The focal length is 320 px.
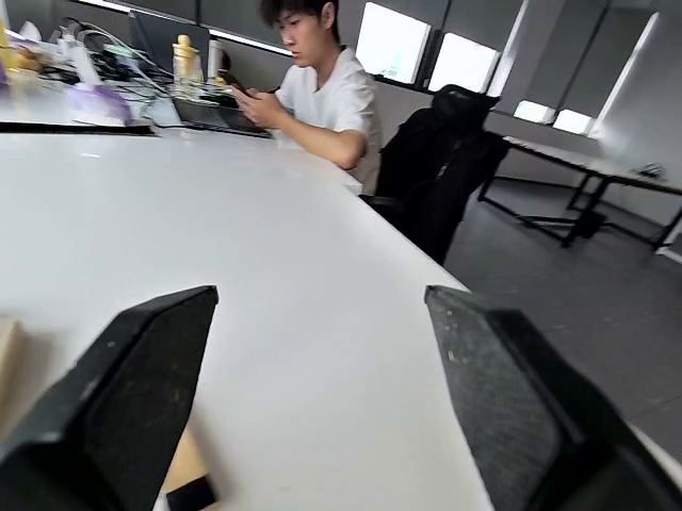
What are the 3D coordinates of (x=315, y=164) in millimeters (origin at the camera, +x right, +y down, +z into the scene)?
(-42, -265, 778)

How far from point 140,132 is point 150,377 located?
0.77m

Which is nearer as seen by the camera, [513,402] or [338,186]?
[513,402]

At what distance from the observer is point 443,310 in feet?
0.29

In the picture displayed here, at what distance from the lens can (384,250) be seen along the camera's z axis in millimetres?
453

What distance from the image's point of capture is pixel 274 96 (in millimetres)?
872

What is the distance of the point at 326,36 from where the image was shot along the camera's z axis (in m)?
0.91

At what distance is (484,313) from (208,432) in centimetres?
19.3

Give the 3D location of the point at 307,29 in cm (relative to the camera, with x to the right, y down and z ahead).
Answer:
(-7.0, -66.9, 88.3)

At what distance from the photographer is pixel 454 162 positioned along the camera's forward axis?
1.11 m

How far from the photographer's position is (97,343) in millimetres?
63

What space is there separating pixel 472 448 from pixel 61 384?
83 millimetres

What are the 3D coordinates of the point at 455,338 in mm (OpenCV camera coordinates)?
(31, 16, 81)

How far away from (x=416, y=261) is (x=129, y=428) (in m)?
0.42

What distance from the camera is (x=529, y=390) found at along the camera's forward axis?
0.06 m

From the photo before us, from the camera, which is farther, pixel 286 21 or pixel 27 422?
pixel 286 21

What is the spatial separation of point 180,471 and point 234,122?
0.89 meters

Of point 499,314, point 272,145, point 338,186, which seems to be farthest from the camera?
point 272,145

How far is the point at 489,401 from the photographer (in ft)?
0.22

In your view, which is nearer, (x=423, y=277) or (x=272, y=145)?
(x=423, y=277)

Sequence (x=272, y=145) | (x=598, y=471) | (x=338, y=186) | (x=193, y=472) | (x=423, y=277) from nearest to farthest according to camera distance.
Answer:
(x=598, y=471) → (x=193, y=472) → (x=423, y=277) → (x=338, y=186) → (x=272, y=145)

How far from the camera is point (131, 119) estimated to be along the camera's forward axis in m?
0.69

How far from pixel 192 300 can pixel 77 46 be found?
2.721 ft
